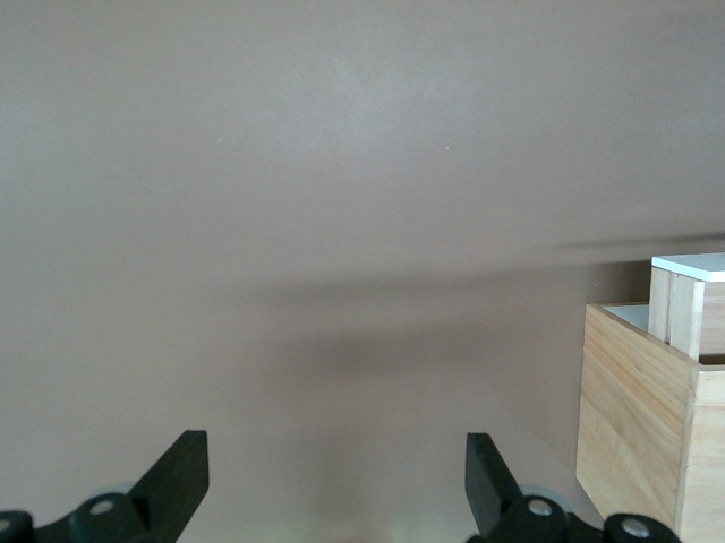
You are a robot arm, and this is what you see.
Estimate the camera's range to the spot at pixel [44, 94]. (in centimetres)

52.1

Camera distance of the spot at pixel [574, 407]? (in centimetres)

59.5

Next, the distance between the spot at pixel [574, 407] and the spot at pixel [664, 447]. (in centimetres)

18.5

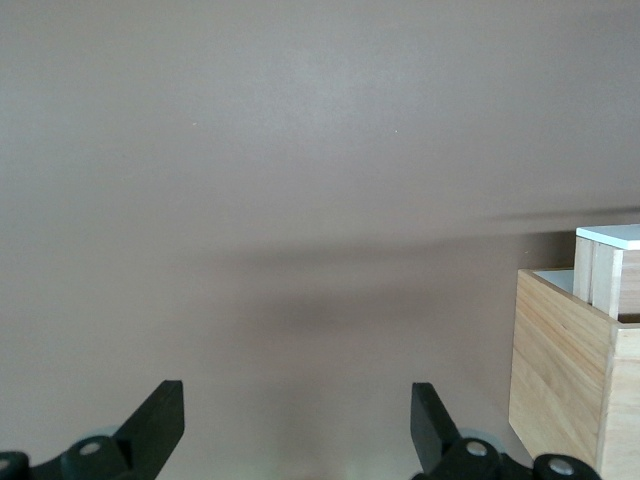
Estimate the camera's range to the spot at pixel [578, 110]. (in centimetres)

51.1

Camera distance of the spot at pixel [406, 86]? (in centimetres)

51.0

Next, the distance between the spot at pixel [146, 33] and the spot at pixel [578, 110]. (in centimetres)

57.9

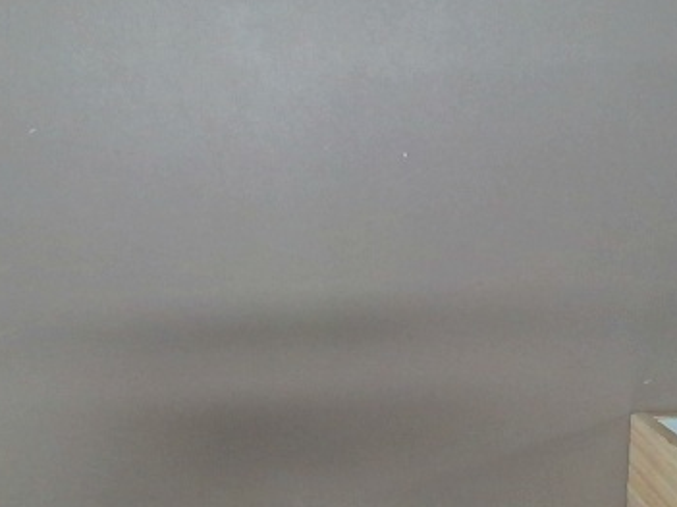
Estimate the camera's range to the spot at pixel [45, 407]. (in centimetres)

56.8

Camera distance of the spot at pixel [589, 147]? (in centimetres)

56.2

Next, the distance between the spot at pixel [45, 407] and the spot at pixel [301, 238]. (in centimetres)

24.1

